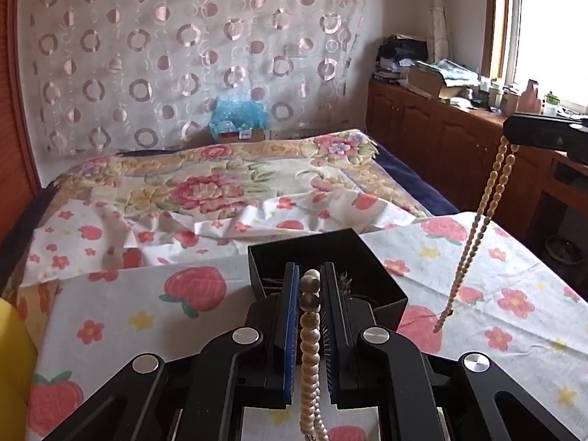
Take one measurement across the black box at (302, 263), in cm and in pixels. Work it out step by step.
Physical size: about 16.4 cm
Edges: (248, 251), (398, 285)
Apparent size = sqrt((398 - 248)^2 + (285 - 251)^2) = 154 px
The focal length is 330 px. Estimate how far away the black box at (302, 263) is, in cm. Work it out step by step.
Distance from the camera = focal length * physical size / apparent size = 330 * 16.4 / 154 = 35.1 cm
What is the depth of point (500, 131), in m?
1.33
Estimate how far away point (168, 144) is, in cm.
200.0
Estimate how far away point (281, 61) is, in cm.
203.5
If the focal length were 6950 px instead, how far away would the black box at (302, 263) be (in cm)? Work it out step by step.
Distance from the camera = focal length * physical size / apparent size = 6950 * 16.4 / 154 = 740.1 cm
